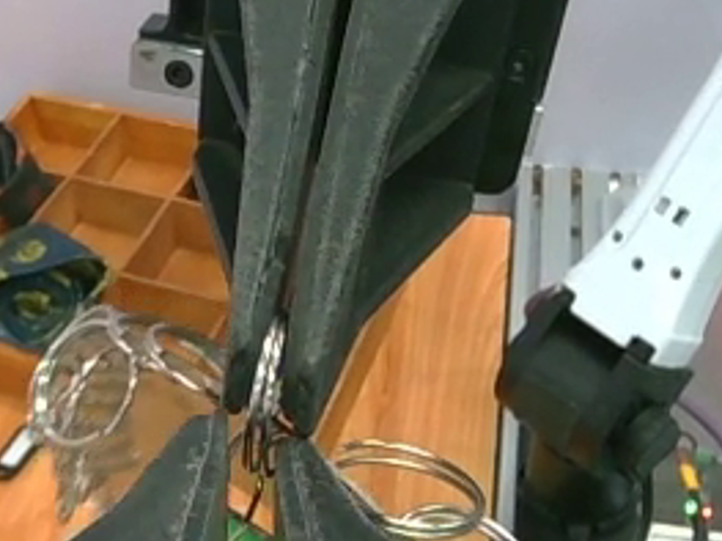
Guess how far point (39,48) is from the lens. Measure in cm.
Around 85.0 centimetres
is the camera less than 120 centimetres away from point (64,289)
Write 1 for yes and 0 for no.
1
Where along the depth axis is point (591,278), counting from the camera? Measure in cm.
Around 54.4 centimetres
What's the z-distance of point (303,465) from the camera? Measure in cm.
Around 12.1 centimetres
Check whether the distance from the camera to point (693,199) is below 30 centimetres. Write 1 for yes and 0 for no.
0
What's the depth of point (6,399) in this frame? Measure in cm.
Around 69.0 centimetres
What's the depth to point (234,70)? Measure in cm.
Around 18.4 centimetres
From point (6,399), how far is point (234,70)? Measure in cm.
Around 56.2 centimetres
